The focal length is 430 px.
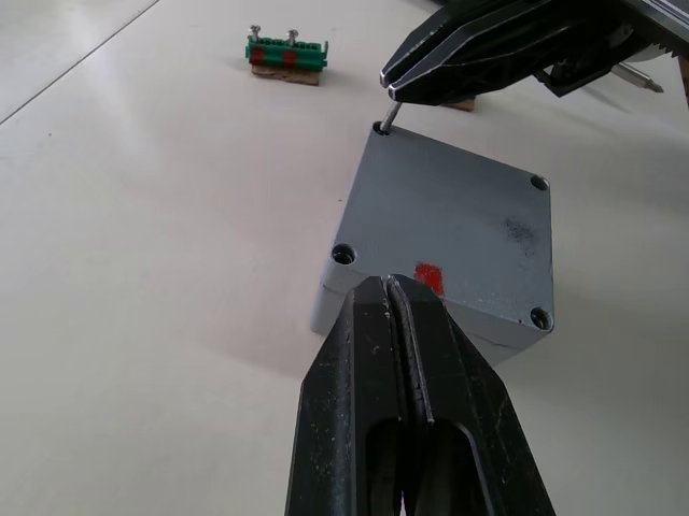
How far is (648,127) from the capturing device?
1.008 feet

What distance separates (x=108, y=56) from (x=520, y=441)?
287 millimetres

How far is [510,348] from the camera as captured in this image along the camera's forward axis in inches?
5.77

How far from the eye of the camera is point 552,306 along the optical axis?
0.140 m

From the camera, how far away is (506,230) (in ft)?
0.504

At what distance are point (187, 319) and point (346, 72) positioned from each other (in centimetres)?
19.2

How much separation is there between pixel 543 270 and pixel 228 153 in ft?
0.528

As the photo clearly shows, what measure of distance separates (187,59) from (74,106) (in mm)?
71

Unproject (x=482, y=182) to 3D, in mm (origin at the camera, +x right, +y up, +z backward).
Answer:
(53, 29, -164)

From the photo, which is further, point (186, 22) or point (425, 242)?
point (186, 22)

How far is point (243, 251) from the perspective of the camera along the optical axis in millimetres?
192

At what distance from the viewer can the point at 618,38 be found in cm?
13.6

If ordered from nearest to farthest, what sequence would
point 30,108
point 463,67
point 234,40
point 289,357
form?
point 463,67 → point 289,357 → point 30,108 → point 234,40

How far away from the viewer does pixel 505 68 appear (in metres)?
0.140

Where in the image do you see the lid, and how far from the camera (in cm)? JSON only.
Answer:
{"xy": [448, 231], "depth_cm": 14.8}

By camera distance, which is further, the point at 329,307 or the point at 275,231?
the point at 275,231

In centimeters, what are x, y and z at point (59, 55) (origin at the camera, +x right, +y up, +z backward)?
(-16.3, 11.5, -23.9)

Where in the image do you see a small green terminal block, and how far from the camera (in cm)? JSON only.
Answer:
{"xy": [284, 54], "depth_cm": 25.4}

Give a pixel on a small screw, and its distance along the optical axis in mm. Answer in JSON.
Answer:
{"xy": [388, 115], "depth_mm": 161}

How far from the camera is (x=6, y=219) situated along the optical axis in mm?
178
